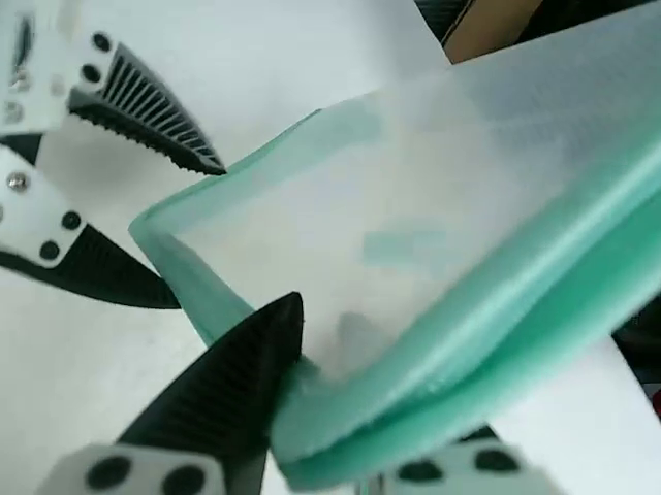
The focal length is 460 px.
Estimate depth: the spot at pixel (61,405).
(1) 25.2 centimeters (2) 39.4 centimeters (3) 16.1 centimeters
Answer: 1
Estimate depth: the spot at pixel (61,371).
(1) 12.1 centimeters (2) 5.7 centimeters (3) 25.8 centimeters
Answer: 3
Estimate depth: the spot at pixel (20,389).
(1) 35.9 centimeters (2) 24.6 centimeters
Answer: 2
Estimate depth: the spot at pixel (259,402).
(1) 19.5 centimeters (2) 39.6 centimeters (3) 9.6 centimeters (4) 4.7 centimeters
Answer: 3
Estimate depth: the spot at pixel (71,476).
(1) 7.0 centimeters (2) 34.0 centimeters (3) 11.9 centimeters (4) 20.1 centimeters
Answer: 1
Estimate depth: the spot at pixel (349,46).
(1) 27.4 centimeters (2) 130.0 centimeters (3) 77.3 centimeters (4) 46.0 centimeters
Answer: 4
